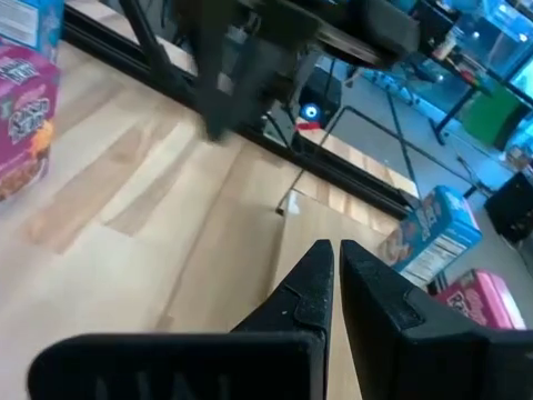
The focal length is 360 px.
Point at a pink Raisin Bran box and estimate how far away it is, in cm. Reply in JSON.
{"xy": [8, 78], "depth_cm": 25.7}
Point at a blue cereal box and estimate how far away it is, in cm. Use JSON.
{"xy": [438, 232], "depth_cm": 39.4}
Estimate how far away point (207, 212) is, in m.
0.442
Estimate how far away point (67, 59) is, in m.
0.513
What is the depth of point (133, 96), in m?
0.534
